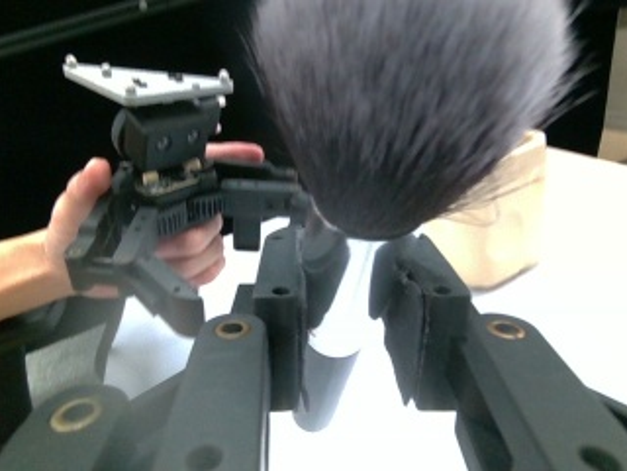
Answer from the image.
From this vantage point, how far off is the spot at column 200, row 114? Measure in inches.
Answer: 9.5 in
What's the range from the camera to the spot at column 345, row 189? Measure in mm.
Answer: 68 mm
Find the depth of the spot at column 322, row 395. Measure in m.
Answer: 0.111 m
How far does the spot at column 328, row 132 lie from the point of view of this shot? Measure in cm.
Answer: 6.3 cm
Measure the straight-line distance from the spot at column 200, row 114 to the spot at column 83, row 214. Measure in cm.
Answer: 9.0 cm
